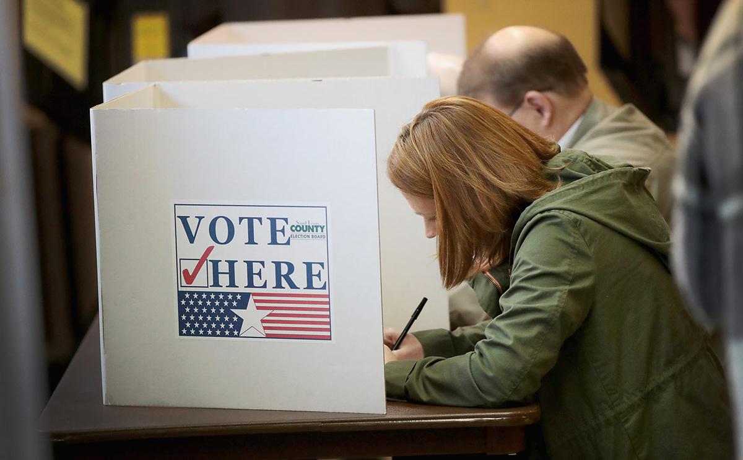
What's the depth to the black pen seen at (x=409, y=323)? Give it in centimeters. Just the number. 259.8
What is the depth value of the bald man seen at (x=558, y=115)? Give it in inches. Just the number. 130.8
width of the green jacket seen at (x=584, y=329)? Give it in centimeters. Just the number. 47.2
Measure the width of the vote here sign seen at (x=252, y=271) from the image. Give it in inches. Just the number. 10.1
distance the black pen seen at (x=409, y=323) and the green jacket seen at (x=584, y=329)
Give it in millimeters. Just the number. 385
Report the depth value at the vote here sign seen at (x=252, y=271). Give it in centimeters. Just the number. 228.6
